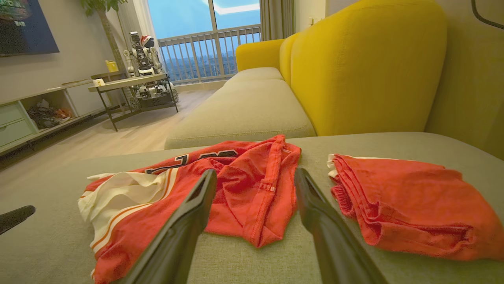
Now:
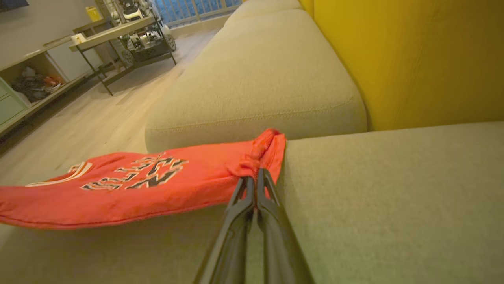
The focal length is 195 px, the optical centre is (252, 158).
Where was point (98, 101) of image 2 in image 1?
[103, 134]
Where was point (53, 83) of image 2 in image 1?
[63, 116]
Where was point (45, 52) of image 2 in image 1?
[65, 89]
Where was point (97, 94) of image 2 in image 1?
[102, 129]
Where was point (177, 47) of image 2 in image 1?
[179, 100]
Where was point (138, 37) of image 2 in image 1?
[147, 88]
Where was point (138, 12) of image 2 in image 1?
[151, 70]
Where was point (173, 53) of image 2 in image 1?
[176, 103]
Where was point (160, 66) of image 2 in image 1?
[163, 112]
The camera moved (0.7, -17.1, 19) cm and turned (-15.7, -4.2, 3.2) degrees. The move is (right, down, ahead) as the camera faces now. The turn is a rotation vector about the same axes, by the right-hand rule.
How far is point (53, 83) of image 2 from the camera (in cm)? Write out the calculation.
Match in image 1: (63, 116)
Lens distortion: too large to triangulate
Estimated depth ≈ 184.0 cm
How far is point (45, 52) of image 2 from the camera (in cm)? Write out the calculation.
Match in image 1: (65, 89)
Lens distortion: too large to triangulate
Estimated depth ≈ 170.0 cm
